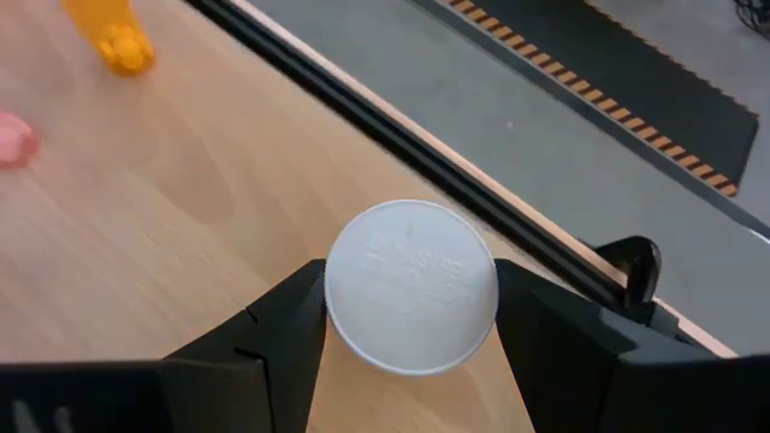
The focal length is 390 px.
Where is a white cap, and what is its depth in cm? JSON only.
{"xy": [410, 278], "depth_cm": 10.3}
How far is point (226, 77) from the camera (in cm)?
18.8
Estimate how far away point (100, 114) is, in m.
0.172
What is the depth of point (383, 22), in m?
1.464
